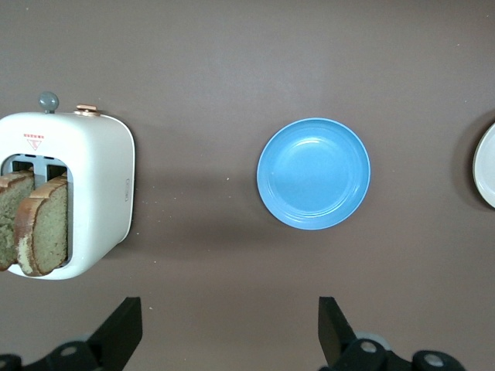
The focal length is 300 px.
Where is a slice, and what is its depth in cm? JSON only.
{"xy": [40, 228], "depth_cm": 33.3}
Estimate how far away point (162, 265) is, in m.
0.575
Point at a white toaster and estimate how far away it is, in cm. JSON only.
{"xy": [85, 143], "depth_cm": 37.5}
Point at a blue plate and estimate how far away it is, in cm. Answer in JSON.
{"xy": [313, 166], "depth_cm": 53.8}
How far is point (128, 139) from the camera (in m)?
0.497
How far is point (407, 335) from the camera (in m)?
0.623
